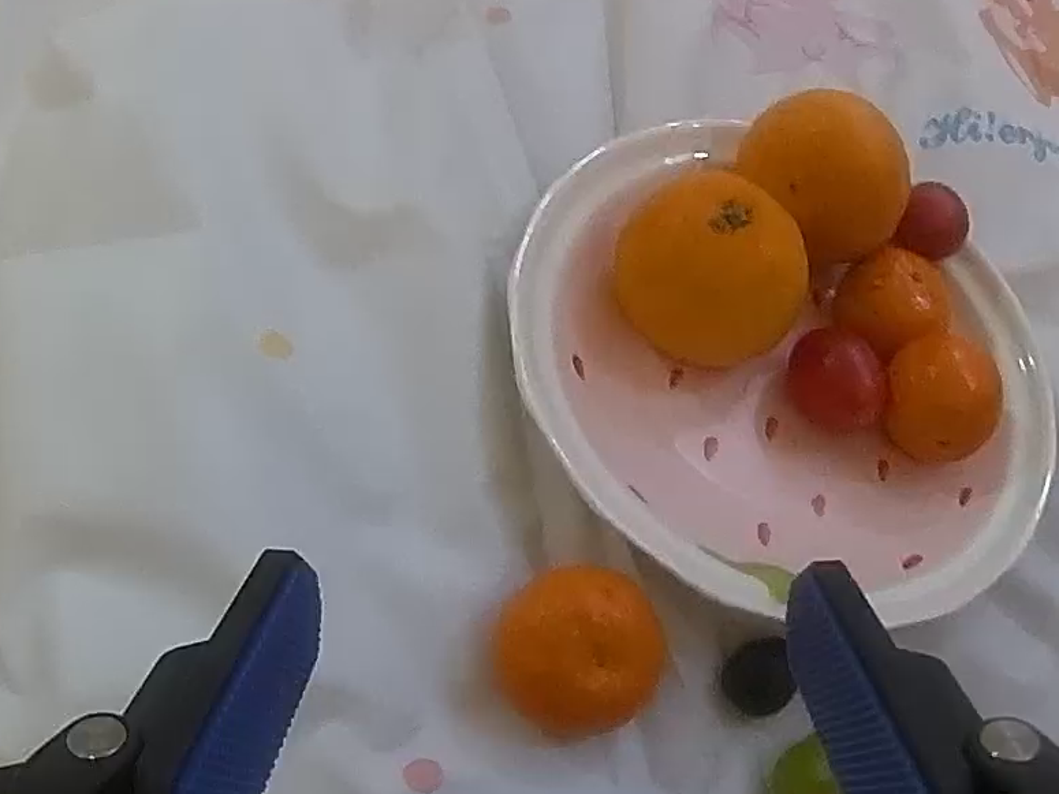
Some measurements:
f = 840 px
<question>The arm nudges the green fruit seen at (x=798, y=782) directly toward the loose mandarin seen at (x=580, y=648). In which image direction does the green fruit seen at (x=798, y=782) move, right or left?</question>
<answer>left</answer>
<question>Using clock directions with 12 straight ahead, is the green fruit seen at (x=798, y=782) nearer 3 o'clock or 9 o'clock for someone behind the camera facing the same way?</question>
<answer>3 o'clock</answer>
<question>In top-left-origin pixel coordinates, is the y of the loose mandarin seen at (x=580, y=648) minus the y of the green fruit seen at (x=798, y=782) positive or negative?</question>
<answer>negative</answer>
